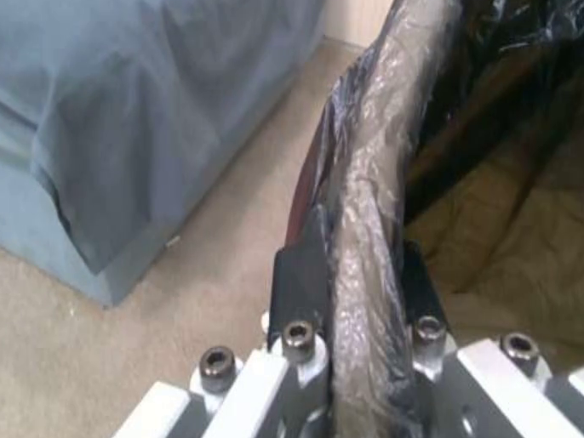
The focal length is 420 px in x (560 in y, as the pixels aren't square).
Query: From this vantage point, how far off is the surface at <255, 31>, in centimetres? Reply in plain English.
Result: Relative to the camera, the surface at <255, 31> sits at a depth of 60.8cm.
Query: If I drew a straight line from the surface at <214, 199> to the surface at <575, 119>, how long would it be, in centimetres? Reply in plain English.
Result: The real-world distance between the surface at <214, 199> and the surface at <575, 119> is approximately 56.6cm.
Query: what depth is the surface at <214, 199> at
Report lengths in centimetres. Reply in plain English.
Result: The z-distance from the camera to the surface at <214, 199> is 68.6cm.
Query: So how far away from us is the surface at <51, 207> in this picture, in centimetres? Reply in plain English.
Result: Along the camera's viewing axis, the surface at <51, 207> is 47.2cm out.
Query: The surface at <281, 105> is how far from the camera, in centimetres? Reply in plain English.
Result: The z-distance from the camera to the surface at <281, 105> is 87.3cm.
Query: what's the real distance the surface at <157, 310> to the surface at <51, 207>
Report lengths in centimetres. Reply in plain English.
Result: The distance separating the surface at <157, 310> and the surface at <51, 207> is roughly 15.9cm.
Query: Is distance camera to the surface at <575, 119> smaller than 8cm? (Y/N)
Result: N
